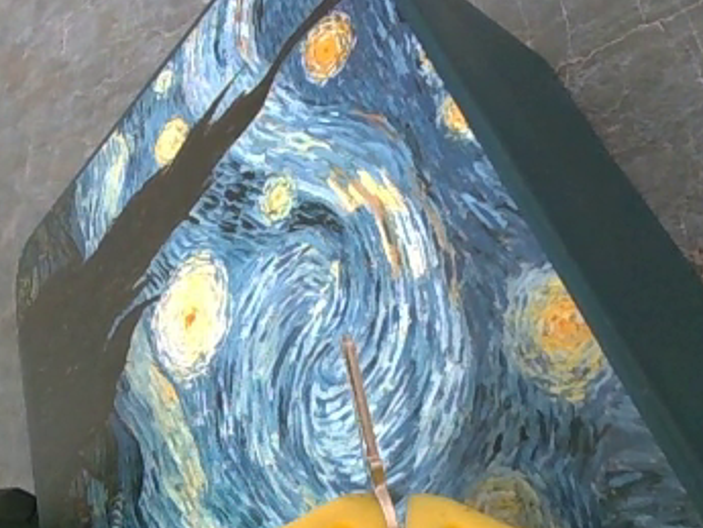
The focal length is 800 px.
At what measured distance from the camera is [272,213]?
0.14 m

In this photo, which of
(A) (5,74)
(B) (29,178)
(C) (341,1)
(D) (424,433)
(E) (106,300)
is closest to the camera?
(D) (424,433)

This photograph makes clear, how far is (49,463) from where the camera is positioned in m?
0.17

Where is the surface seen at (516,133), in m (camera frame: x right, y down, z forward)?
(0.024, -0.019, 0.114)

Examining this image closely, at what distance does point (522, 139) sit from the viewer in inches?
4.48

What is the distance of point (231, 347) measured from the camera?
137 millimetres

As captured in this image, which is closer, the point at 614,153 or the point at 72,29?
the point at 614,153

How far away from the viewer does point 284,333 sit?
0.13m

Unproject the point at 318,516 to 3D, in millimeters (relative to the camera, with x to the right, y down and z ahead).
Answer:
(-3, 27, 86)

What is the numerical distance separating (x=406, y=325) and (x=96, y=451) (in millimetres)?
83

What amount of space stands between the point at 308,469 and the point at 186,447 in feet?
0.10

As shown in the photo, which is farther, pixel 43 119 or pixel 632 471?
pixel 43 119

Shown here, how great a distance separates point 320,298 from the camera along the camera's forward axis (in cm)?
12.3

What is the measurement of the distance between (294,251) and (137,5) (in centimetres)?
27.5

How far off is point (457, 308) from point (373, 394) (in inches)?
0.72

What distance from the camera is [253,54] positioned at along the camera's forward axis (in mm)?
148

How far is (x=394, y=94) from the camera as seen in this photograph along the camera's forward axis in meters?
0.12

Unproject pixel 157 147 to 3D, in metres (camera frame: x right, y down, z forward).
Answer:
(-0.040, -0.024, 0.166)

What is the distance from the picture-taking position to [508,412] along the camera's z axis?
0.10 m

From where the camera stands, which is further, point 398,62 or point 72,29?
point 72,29

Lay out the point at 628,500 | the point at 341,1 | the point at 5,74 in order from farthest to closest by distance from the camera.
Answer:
the point at 5,74 > the point at 341,1 > the point at 628,500

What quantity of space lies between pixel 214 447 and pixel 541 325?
65mm

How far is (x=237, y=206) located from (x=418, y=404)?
5.4 cm
